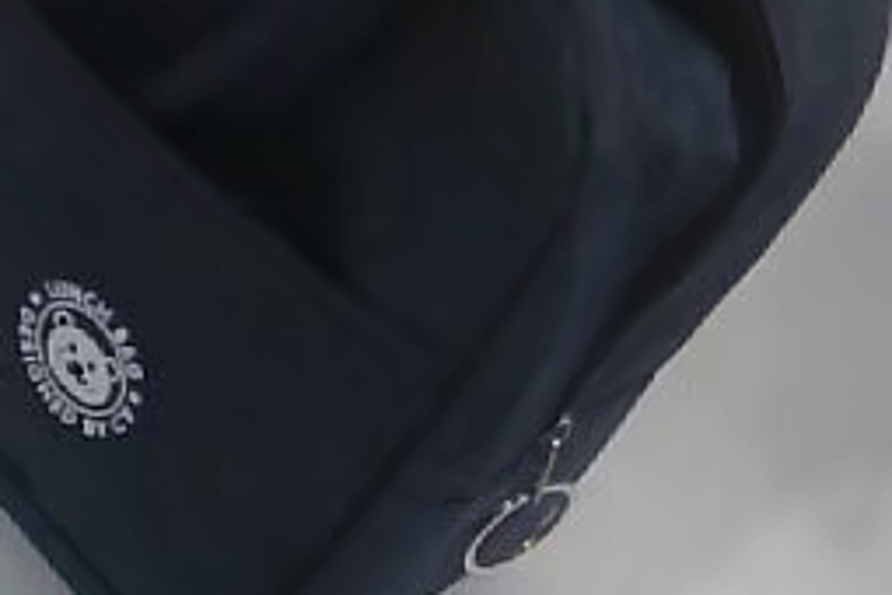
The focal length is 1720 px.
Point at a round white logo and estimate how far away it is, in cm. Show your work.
Pixel: (89, 365)
Edges: (43, 283), (119, 437)
Size in the image = √((119 - 43)² + (437 - 283)²) = 172 px
Real size ≈ 3.4 cm
Distance = focal length · real size / size in the image = 1720 · 3.4 / 172 = 34.0 cm
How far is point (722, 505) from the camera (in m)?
0.47
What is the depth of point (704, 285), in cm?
33.4
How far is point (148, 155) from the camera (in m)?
0.30
